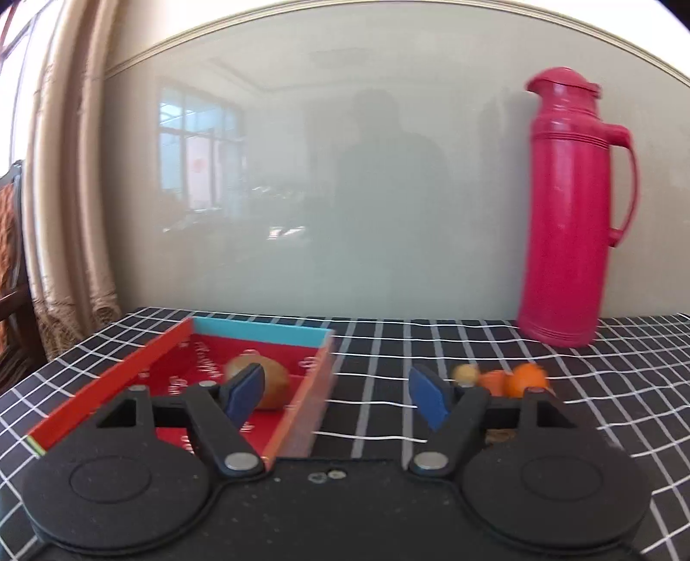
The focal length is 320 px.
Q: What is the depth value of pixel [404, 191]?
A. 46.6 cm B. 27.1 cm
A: A
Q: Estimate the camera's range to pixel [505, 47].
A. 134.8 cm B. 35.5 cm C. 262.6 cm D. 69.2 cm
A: B
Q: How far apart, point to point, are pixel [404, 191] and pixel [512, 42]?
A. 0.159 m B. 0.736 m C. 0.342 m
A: C
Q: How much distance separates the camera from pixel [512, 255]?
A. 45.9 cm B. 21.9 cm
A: A
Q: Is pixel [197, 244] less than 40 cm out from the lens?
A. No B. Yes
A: A
